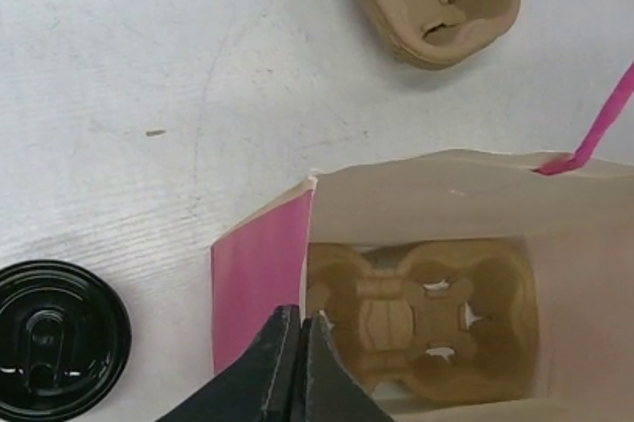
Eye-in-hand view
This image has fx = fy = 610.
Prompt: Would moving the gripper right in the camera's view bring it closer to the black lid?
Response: No.

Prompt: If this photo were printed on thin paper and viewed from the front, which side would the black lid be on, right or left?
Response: Left.

